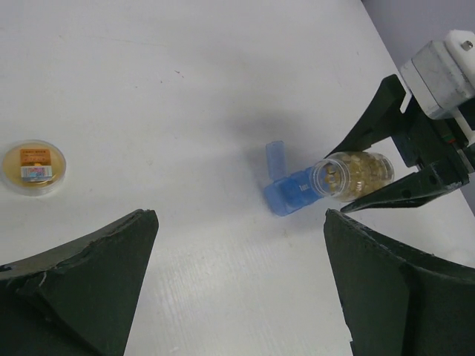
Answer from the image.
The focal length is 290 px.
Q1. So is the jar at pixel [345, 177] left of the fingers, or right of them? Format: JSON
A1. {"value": "right"}

